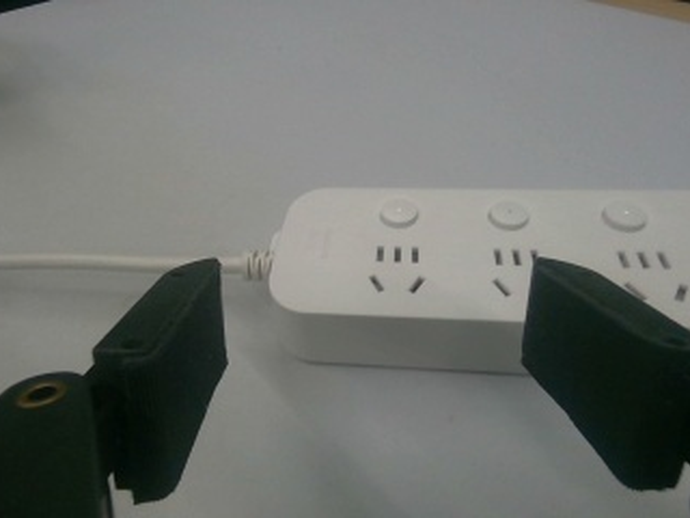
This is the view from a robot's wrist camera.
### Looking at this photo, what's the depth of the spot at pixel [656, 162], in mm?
252

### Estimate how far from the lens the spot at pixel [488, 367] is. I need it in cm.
16.7

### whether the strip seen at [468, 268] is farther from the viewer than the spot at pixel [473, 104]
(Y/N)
N

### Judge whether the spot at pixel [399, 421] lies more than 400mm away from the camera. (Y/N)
N

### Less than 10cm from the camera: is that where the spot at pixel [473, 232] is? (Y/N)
N

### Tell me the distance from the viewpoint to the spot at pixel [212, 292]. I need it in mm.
90

